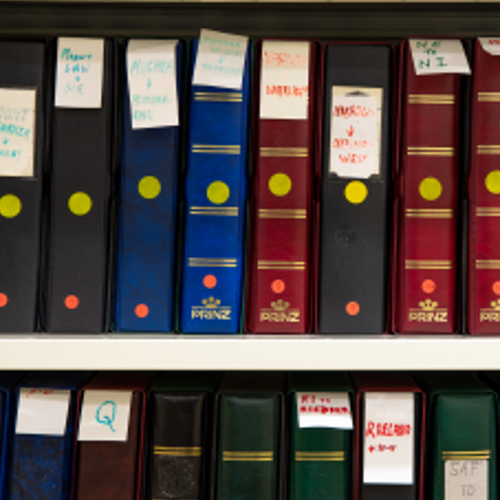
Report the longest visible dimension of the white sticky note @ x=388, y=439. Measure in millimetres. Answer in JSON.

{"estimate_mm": 85}

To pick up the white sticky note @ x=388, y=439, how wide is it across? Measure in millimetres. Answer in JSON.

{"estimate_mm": 45}

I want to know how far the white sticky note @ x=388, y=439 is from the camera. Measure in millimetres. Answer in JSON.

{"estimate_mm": 799}

